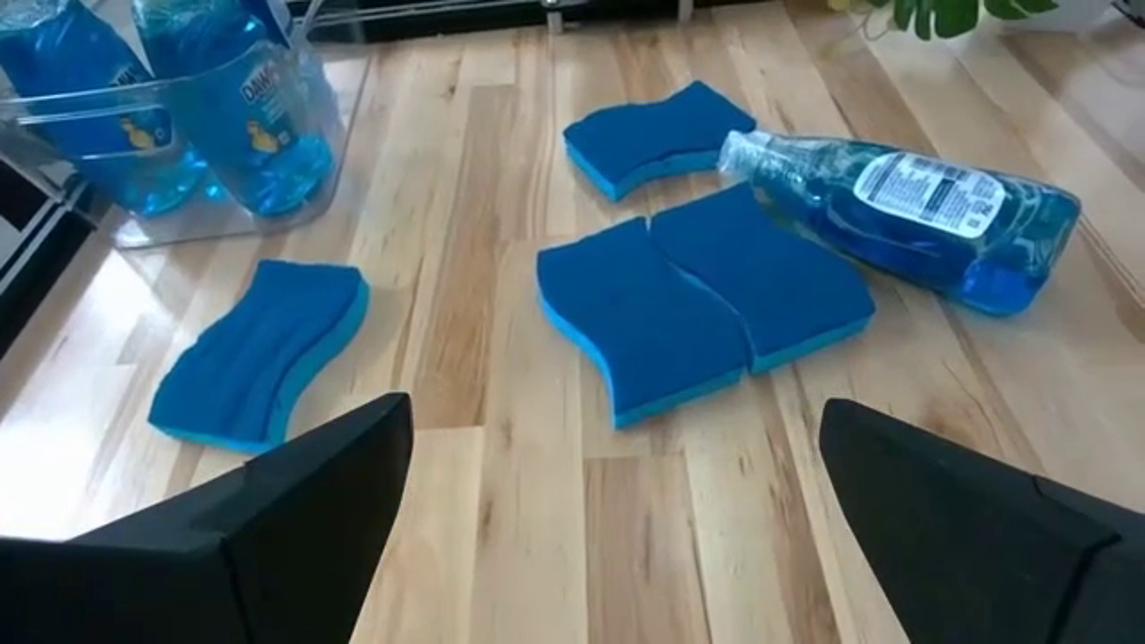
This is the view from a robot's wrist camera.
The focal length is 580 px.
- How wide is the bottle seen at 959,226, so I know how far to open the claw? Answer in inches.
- around 2.3 inches
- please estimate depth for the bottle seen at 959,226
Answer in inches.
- around 10.1 inches
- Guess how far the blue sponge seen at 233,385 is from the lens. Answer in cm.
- around 27.3 centimetres
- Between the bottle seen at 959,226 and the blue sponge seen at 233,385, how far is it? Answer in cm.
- around 34.2 centimetres
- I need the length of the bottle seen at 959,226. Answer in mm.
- around 165 millimetres
